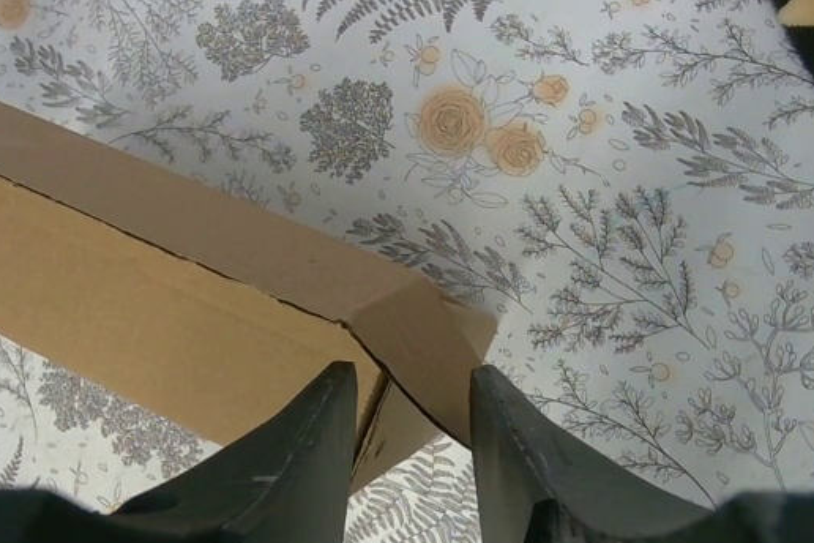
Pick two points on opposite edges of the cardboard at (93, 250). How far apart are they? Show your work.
Real size: about 6.8 cm
Endpoints: (50, 357), (132, 157)
Size in pixels = sqrt((132 - 50)^2 + (357 - 157)^2) = 216 px
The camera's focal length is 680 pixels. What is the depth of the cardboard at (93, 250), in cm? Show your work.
Depth = focal length * real size / size in pixels = 680 * 6.8 / 216 = 21.4 cm
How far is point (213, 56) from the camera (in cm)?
42.4
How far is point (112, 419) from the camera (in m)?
0.41
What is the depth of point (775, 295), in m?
0.34
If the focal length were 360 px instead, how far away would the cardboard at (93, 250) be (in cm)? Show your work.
Depth = focal length * real size / size in pixels = 360 * 6.8 / 216 = 11.3 cm
